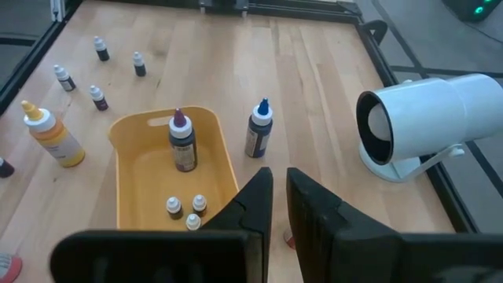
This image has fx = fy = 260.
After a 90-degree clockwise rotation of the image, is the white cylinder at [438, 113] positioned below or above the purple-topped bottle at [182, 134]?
below
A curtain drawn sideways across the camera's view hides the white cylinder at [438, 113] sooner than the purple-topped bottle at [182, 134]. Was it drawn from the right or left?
right
